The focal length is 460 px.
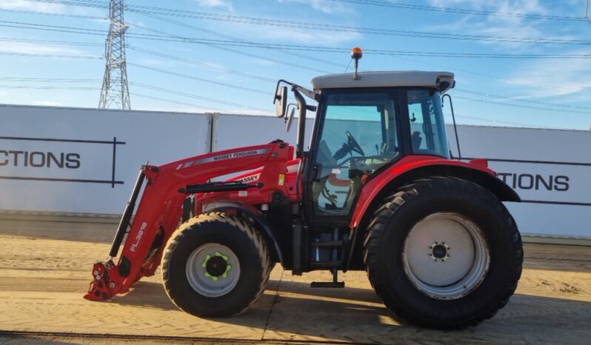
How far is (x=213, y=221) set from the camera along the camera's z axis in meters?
3.88

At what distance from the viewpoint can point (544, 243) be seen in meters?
9.51

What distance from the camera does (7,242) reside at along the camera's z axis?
7.61m

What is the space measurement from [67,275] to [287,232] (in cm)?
301

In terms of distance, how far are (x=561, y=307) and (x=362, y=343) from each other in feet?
8.22

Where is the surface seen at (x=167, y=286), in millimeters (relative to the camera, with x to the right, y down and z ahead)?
(-1085, 966, 3885)

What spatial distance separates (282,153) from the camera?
170 inches

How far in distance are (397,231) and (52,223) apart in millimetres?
8567

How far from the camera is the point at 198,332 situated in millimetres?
3551

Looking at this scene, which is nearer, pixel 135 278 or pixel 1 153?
pixel 135 278

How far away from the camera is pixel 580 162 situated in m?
9.38

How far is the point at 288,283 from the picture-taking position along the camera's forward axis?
17.7 feet

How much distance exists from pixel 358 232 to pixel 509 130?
6.96 m

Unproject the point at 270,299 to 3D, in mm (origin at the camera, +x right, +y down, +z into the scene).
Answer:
(-253, 1294, 4660)

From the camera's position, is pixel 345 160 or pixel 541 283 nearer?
pixel 345 160

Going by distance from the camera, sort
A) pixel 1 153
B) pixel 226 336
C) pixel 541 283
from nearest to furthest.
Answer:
pixel 226 336, pixel 541 283, pixel 1 153

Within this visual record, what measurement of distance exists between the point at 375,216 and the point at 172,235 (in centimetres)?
186

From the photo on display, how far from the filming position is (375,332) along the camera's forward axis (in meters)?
3.68

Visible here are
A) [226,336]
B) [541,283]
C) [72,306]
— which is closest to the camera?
[226,336]

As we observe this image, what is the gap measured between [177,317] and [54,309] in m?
1.12

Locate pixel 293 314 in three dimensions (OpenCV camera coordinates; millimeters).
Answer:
(-17, 1283, 4137)

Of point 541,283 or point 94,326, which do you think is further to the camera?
point 541,283

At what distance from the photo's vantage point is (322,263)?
13.1 ft
